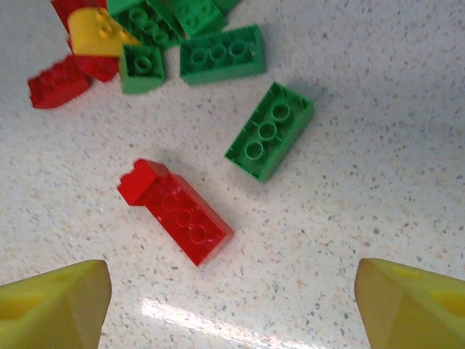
To slide the long red plastic brick located at <179, 213> away from the long green plastic brick located at <270, 131>, which way should I push it, left or right, from the camera's view?
Left
If the long red plastic brick located at <179, 213> were shoved straight toward the long green plastic brick located at <270, 131>, which way would it slide in the camera's view, left or right?
Right
